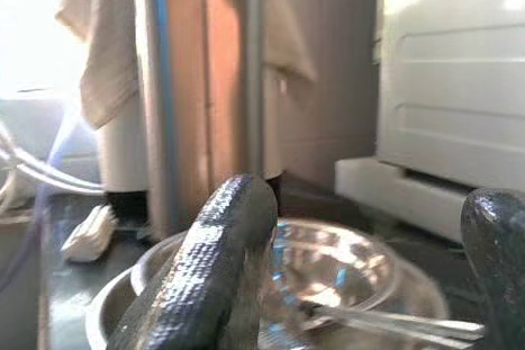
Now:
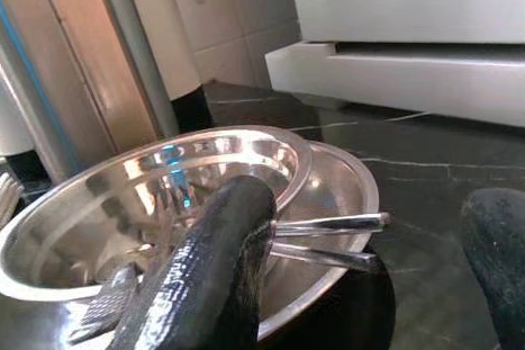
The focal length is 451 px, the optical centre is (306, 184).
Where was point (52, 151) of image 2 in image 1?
[164, 198]
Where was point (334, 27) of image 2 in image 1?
[408, 156]
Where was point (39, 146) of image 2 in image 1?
[153, 192]
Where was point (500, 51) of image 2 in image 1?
out of view
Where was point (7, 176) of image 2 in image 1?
[108, 208]
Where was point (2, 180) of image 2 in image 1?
[105, 211]
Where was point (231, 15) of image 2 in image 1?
[314, 120]
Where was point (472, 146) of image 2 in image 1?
hidden
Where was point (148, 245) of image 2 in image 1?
hidden
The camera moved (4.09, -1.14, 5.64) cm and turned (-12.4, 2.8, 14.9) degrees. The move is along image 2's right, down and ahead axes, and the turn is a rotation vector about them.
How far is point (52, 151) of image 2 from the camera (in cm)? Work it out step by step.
In image 1: (164, 198)
Lens distortion: small
Without the rotation = (164, 198) rotated by (12.4, -2.8, -14.9) degrees = (134, 140)
Disparity in x = 134 - 52 = 82 px
Pixels from centre = 134 - 306 = -172 px
Depth = (focal length * move right - pixels from centre * move ahead) / disparity = (451 * 4.09 - (-172) * 5.64) / 82 = (1844.59 - (-970.08)) / 82 = 2814.67 / 82 = 34.3 cm
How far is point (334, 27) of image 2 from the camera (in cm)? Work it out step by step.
In image 1: (408, 156)
Lens distortion: small
Without the rotation = (408, 156) rotated by (12.4, -2.8, -14.9) degrees = (365, 33)
Disparity in x = 365 - 334 = 31 px
Pixels from centre = 365 - 306 = 59 px
Depth = (focal length * move right - pixels from centre * move ahead) / disparity = (451 * 4.09 - 59 * 5.64) / 31 = (1844.59 - 332.76) / 31 = 1511.83 / 31 = 48.8 cm
